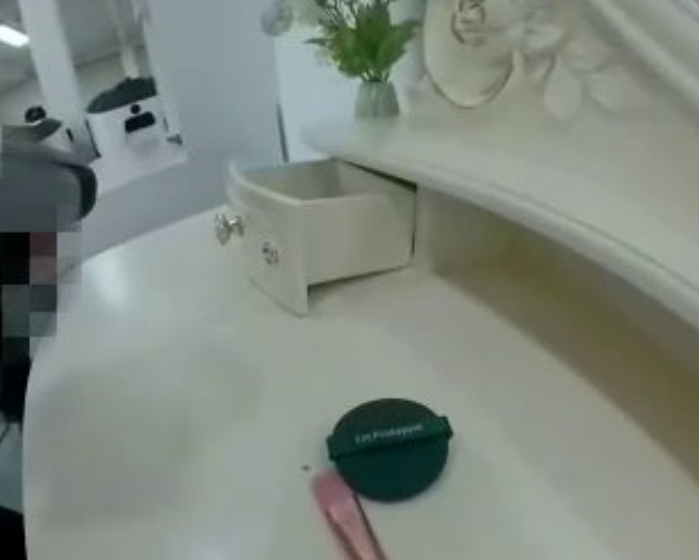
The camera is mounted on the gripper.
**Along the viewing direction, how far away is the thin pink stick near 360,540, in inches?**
4 in

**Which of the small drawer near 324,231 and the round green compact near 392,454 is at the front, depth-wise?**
The round green compact

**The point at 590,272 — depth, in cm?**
23 cm

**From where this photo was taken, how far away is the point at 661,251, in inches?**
4 in

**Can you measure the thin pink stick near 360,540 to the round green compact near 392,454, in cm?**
4 cm

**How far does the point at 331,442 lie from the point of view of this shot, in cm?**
14 cm

